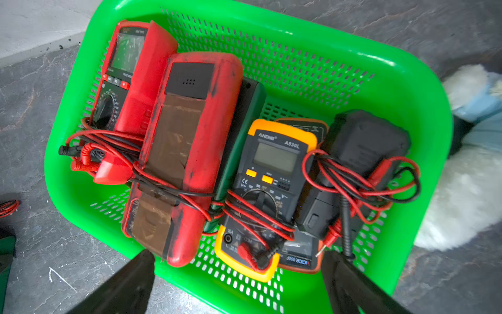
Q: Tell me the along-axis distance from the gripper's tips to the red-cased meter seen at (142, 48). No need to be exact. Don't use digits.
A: Fourteen centimetres
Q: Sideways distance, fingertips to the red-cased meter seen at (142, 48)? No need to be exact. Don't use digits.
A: Ten centimetres to the left
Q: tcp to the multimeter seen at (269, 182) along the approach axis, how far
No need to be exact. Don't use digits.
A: Eight centimetres
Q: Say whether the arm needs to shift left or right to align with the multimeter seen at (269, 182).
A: Right
